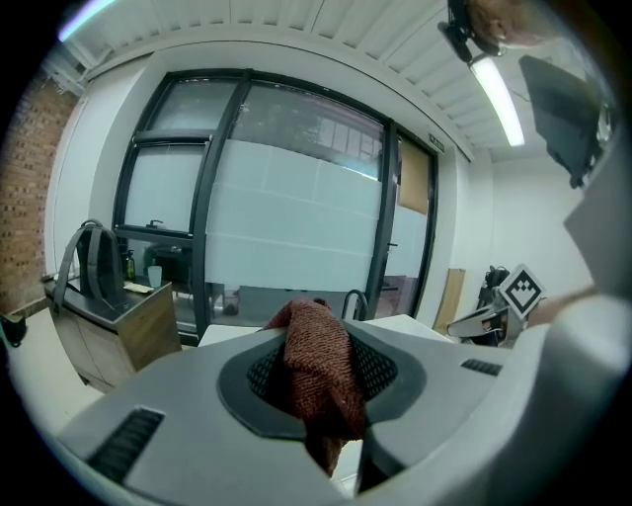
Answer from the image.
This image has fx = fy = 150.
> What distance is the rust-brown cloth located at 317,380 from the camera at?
The depth is 0.2 ft.
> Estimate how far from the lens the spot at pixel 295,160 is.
3.7 ft, roughly.
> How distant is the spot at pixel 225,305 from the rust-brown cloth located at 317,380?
My estimate is 4.5 ft.
